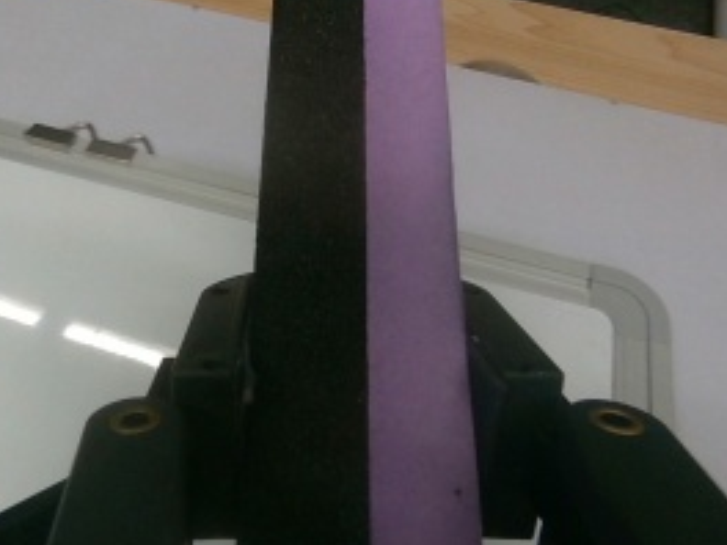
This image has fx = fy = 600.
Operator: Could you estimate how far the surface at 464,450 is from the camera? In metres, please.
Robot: Looks like 0.078 metres.
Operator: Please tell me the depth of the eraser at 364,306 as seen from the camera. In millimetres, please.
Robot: 84 millimetres, roughly.
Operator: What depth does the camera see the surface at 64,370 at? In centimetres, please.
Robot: It's roughly 16.9 centimetres from the lens.
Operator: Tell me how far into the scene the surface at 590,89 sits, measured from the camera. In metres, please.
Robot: The camera is 0.318 metres from the surface at 590,89.
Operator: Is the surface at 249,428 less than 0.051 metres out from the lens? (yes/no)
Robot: no
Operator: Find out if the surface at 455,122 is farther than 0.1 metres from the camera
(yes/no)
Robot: yes
